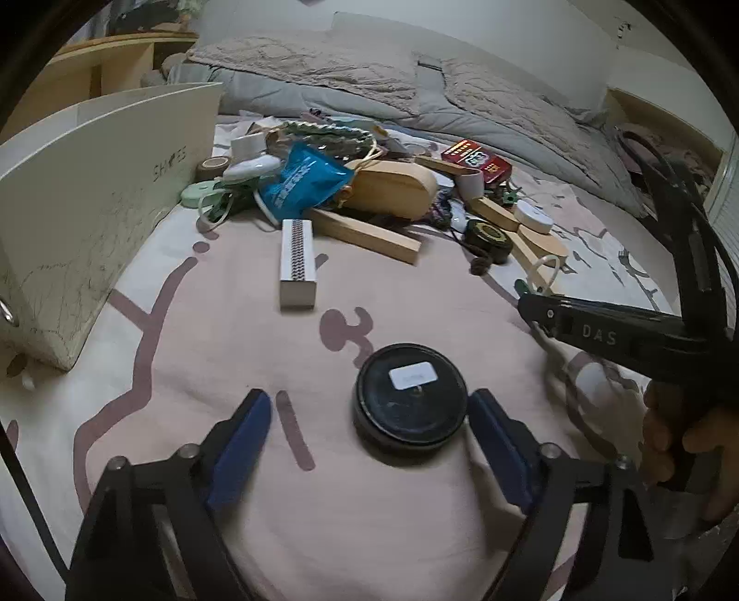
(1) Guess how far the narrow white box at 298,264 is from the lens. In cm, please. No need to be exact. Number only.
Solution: 15
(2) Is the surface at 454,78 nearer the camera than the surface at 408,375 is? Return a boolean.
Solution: false
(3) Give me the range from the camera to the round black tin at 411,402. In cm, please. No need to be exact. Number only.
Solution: 11
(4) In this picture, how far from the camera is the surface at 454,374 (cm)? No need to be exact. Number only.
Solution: 12
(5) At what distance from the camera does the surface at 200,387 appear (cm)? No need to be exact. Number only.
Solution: 11
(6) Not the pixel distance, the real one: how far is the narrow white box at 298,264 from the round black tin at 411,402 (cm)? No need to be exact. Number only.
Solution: 9
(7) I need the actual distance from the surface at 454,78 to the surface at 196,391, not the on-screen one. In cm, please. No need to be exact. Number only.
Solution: 108
